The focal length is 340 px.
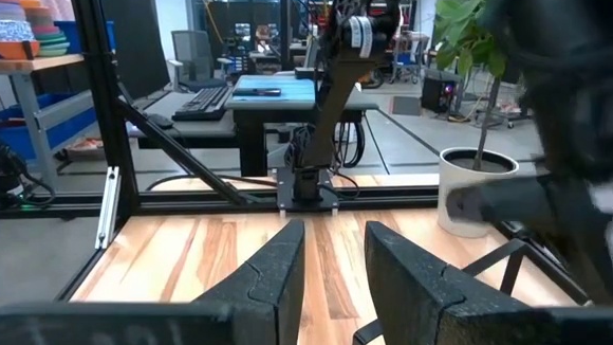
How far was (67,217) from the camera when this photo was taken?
676 millimetres

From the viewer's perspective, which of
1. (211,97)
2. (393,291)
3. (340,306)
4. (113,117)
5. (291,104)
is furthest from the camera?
(211,97)

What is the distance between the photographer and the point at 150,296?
0.48m

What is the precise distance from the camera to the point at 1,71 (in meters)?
1.99

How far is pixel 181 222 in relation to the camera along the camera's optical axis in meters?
0.67

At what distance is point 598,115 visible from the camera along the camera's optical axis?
0.18m

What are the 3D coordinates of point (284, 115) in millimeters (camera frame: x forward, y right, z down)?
(1031, -65, -169)

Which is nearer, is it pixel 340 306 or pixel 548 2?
pixel 548 2

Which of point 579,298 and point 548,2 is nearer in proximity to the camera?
point 548,2

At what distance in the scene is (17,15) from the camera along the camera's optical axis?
2.02m

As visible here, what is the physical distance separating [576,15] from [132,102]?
0.65 meters

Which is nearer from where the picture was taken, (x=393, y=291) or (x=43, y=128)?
(x=393, y=291)

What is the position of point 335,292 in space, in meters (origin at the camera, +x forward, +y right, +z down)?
(0.500, 0.043, 0.176)

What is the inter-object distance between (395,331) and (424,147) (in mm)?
3777

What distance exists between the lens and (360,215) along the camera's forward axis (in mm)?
704

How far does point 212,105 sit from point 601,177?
115.5 centimetres

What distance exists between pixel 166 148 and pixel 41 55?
7.465 feet

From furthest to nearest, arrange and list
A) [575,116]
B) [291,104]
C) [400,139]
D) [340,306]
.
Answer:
[400,139] > [291,104] > [340,306] > [575,116]

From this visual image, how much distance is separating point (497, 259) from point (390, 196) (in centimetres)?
47.5

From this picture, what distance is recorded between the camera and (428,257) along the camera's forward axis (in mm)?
76

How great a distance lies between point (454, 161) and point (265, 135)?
0.59 metres

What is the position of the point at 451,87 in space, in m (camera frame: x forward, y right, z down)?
(5.139, 2.174, -1.272)

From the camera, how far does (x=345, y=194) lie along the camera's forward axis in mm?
761
